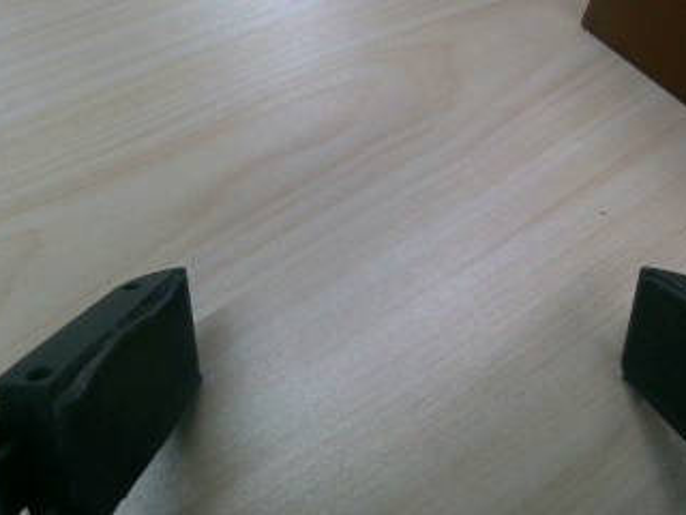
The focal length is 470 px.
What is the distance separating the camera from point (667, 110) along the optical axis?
128 mm

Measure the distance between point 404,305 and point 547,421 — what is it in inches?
1.49

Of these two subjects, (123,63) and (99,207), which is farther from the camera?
(123,63)

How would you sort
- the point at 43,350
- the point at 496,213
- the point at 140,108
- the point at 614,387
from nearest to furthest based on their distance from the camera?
1. the point at 43,350
2. the point at 614,387
3. the point at 496,213
4. the point at 140,108

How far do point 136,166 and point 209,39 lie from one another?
0.170 feet

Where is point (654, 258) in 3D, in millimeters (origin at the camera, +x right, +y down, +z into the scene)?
(75, 0, 108)

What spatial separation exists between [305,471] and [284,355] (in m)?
0.02

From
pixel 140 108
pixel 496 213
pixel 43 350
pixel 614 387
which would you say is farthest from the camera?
pixel 140 108

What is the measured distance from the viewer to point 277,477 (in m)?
0.09

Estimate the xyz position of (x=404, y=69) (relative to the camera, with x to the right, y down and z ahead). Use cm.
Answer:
(1.9, -5.7, 14.0)

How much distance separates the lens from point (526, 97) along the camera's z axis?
0.13m

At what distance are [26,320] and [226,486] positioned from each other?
6.0cm

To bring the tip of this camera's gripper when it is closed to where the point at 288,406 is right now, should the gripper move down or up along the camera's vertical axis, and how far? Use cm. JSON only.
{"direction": "down", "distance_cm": 2.3}

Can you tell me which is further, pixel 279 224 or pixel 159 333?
pixel 279 224

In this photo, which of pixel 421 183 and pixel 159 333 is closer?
pixel 159 333

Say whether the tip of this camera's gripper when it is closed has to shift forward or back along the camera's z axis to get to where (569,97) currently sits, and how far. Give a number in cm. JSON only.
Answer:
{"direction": "forward", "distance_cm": 1.9}

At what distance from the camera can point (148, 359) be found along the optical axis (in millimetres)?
71

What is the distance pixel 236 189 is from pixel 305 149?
2.2 centimetres

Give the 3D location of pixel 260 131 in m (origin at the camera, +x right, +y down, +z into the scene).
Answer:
(-0.023, -0.035, 0.130)

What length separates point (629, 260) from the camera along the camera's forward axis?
0.353 ft

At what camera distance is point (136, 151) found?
0.13 m

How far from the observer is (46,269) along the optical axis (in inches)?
4.47

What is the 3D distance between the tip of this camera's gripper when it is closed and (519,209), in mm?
36

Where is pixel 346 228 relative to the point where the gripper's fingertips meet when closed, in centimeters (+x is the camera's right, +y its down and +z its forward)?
(-1.4, -1.5, 0.2)

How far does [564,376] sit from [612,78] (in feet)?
0.31

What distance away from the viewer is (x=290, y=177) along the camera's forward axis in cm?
12.3

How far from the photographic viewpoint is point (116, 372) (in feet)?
0.21
